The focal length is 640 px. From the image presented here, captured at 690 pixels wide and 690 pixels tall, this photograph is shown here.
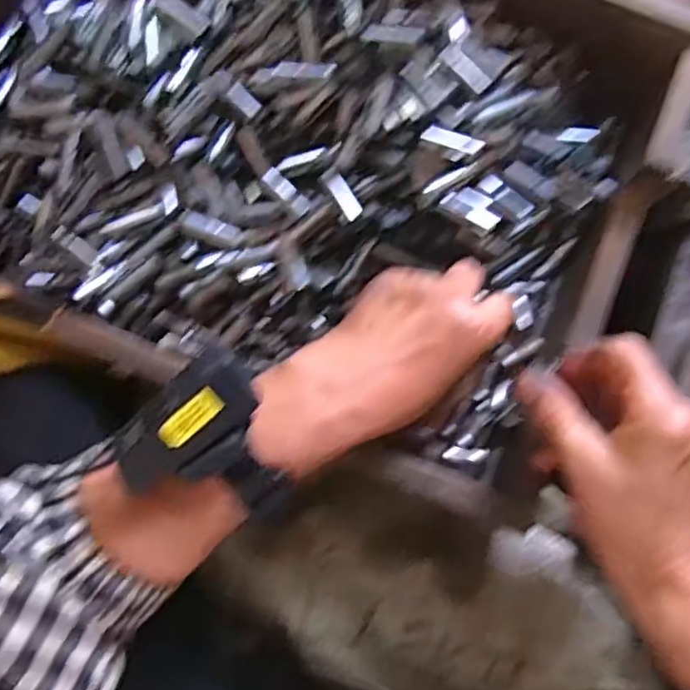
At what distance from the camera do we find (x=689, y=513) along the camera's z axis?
30.7cm

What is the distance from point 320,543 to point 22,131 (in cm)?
31.9

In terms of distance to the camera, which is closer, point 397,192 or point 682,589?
point 682,589

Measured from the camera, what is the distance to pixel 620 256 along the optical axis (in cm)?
38.4

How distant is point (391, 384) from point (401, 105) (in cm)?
17.9

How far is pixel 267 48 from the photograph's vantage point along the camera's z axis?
0.394 m

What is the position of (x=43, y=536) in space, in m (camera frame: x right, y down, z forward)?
(-0.136, 0.084, 0.312)

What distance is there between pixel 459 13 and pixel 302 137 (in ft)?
0.433

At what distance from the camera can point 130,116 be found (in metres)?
0.390

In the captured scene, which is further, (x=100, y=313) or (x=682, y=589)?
(x=100, y=313)

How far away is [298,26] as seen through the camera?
1.280ft

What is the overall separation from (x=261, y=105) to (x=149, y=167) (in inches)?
3.23

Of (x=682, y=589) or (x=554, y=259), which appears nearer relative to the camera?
(x=682, y=589)

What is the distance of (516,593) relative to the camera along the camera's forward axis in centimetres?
40.6

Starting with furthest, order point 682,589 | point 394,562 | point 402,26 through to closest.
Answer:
1. point 394,562
2. point 402,26
3. point 682,589

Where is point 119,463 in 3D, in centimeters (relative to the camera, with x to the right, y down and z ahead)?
(-10.1, 5.1, 30.3)

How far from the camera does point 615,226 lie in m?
0.385

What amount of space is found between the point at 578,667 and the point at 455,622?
76 mm

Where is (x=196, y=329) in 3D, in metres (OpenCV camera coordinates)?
(-0.091, -0.013, 0.401)

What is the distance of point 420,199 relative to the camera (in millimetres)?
410

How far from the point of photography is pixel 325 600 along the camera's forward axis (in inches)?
16.65

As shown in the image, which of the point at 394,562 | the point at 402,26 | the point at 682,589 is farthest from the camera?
the point at 394,562

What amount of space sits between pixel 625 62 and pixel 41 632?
0.455m
